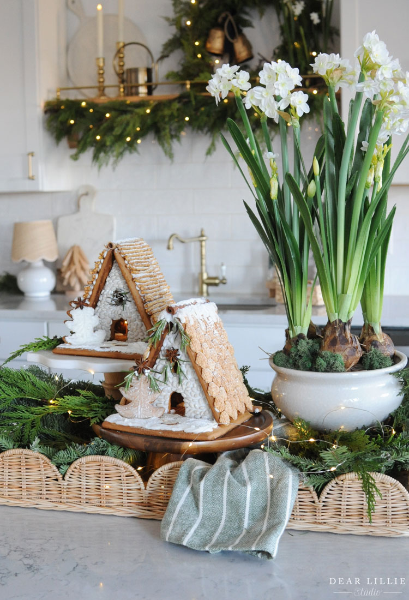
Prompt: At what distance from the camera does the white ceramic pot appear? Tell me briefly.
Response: Estimated at 1.45 m.

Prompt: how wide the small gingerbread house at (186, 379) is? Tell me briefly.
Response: That'd be about 0.22 m.

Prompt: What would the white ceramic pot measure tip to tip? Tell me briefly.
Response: My estimate is 0.20 m.

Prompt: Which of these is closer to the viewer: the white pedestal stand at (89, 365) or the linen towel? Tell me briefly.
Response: The nearer one is the linen towel.

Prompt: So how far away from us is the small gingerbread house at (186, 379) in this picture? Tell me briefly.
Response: 1.47 m.

